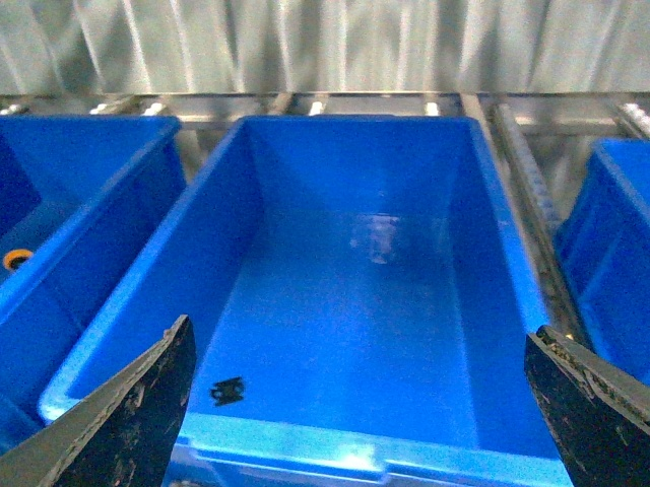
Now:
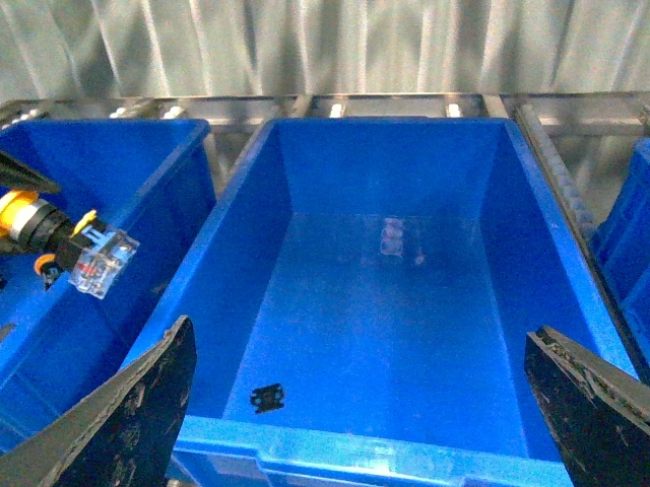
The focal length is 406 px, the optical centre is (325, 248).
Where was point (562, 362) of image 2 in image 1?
on the gripper
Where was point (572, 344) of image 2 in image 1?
on the gripper
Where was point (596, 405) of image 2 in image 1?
on the gripper
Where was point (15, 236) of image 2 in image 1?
out of view
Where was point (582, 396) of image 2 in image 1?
on the gripper
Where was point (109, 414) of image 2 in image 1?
on the gripper
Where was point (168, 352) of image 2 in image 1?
on the gripper
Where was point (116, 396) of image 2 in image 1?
on the gripper
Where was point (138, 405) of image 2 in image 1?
on the gripper
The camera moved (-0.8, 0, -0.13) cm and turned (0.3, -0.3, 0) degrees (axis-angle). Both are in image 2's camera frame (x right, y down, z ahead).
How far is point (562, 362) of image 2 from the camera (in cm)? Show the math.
Same point in image 1: it moves with the camera, so can't triangulate
Depth by eye ~ 8.5 cm
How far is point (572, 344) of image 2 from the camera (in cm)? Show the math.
Same point in image 1: it moves with the camera, so can't triangulate
Depth by eye ~ 8.7 cm
